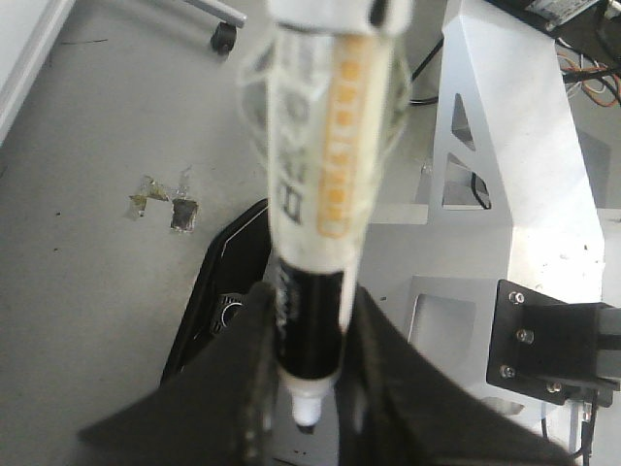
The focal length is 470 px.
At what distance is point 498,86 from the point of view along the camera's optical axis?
0.421m

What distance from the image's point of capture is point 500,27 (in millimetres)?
408

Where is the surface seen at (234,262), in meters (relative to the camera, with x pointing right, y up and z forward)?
(-0.164, -0.109, 1.015)

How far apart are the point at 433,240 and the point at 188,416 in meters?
0.519

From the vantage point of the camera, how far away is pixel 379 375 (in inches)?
3.11

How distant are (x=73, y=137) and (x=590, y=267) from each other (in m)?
0.924

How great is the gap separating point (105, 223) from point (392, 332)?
3.170 feet

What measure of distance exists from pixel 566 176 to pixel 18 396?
3.078 ft

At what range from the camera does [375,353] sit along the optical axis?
86 millimetres

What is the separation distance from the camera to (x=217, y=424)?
0.062 meters

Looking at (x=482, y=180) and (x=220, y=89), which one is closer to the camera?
(x=482, y=180)

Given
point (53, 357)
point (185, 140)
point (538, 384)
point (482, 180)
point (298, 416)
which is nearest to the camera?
point (298, 416)

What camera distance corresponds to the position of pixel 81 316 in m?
0.918

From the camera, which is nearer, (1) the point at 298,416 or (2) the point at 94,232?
(1) the point at 298,416

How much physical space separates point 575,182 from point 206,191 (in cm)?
76.0

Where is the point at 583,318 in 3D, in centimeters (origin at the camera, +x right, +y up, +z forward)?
(15.8, -6.2, 27.9)

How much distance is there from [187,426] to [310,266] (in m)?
0.038

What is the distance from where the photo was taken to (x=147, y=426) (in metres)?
0.062

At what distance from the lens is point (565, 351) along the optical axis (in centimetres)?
28.5

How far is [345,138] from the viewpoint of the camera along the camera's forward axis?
7.9cm

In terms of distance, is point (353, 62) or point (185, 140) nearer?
point (353, 62)

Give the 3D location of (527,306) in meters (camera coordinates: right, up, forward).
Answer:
(0.144, -0.063, 0.320)

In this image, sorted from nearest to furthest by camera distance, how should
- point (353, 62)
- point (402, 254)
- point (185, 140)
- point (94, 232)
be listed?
point (353, 62), point (402, 254), point (94, 232), point (185, 140)
